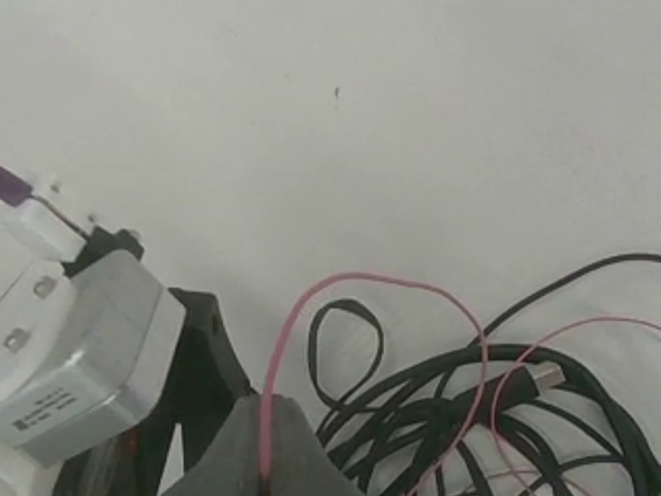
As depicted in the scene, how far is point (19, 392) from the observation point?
164mm

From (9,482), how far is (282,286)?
0.257m

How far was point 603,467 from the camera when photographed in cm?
35.8

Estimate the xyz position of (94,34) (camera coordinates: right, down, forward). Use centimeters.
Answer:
(-15.2, -13.8, 52.5)

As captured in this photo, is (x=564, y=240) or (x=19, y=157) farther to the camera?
(x=19, y=157)

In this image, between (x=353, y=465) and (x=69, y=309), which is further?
(x=353, y=465)

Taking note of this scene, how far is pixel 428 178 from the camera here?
428 millimetres

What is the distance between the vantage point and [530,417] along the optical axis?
37.3cm

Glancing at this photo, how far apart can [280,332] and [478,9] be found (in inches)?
8.09

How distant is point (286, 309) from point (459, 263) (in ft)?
0.299

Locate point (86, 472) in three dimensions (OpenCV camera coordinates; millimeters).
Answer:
(-65, 59, 205)

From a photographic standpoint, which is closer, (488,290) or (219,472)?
(219,472)

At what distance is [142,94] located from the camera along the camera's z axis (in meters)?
0.497

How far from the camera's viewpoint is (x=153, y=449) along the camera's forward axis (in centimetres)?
24.1

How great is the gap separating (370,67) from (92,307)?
12.59 inches

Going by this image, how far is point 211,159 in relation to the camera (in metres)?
0.467

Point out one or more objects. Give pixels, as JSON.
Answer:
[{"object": "pink wire", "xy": [265, 403]}]

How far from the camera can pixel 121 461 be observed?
0.219m
